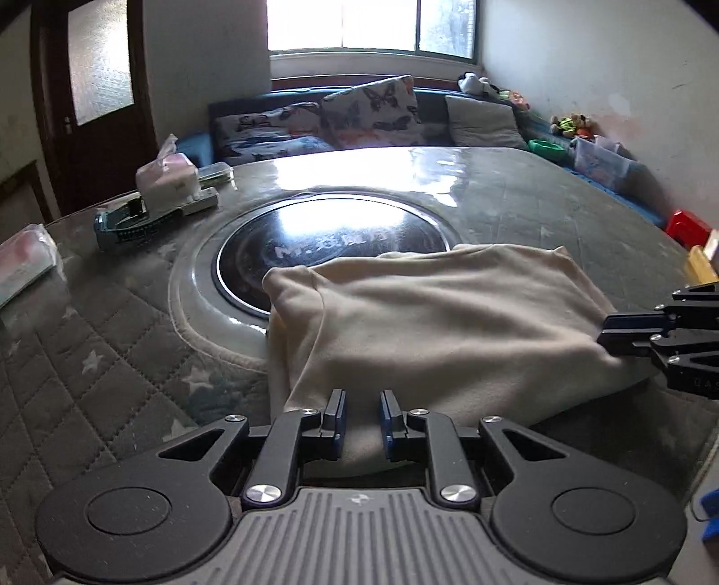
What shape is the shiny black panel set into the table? The shiny black panel is round.
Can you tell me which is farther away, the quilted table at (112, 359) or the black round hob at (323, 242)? black round hob
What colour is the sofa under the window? Dark blue
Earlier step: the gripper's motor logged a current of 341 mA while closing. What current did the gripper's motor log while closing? 341 mA
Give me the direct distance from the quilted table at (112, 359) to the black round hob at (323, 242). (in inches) 9.0
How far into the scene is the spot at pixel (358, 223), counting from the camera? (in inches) 14.3
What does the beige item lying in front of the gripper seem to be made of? Soft fabric
